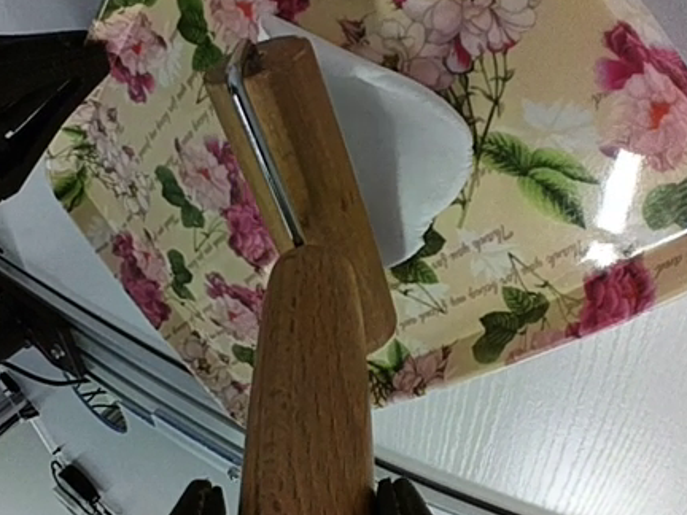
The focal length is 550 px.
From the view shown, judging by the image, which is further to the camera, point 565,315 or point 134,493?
point 134,493

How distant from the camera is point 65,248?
0.372m

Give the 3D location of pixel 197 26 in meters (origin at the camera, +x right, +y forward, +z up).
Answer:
(-0.057, 0.199, 0.092)

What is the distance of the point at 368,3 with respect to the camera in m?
0.160

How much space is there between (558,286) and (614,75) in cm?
7.5

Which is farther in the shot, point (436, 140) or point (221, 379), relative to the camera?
point (221, 379)

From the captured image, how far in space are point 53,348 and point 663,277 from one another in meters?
0.475

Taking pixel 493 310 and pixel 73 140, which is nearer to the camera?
pixel 493 310

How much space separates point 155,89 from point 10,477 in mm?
897

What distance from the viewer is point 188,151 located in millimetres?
239

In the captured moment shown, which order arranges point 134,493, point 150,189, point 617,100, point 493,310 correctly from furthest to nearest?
point 134,493 → point 150,189 → point 493,310 → point 617,100

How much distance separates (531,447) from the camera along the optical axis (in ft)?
0.753

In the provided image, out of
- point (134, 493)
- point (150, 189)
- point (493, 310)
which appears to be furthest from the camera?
point (134, 493)

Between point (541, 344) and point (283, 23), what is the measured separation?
14.2cm

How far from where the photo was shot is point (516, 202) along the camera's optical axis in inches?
6.75

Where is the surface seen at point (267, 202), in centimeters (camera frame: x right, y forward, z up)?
(-2.0, 14.1, 1.4)

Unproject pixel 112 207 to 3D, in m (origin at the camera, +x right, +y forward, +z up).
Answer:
(-0.136, 0.303, 0.029)

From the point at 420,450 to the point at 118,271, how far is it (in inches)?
8.04

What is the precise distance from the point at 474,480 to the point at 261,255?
0.517 feet

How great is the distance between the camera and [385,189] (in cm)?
18.4

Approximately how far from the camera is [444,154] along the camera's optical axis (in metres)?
0.171

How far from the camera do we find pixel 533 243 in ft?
0.577

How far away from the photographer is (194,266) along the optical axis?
0.284 m
